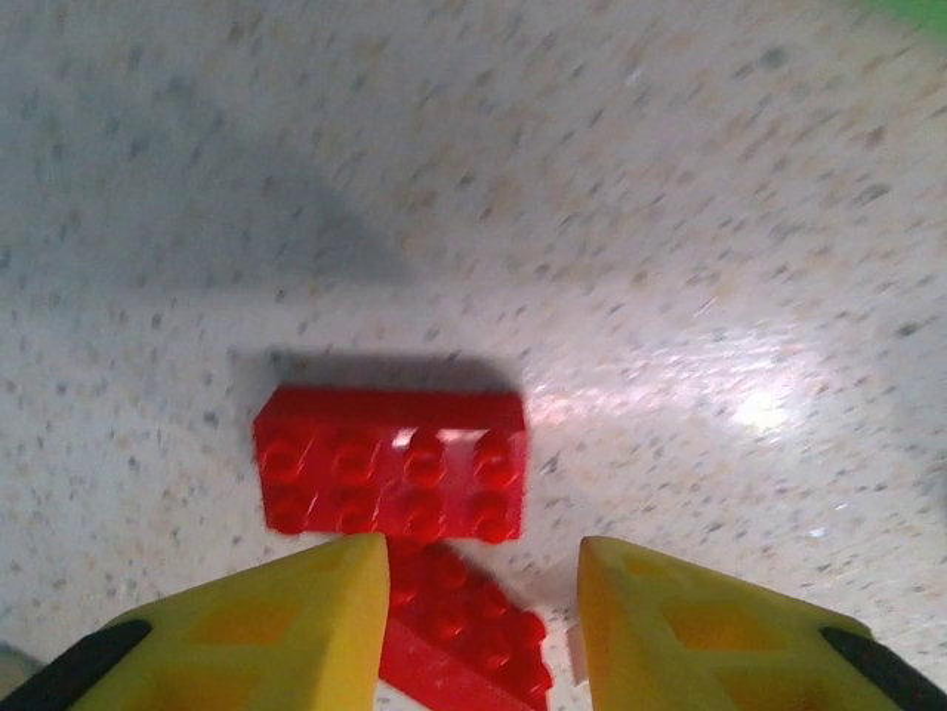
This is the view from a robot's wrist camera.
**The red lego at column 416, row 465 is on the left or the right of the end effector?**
Left

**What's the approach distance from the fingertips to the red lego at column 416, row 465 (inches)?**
1.5 inches

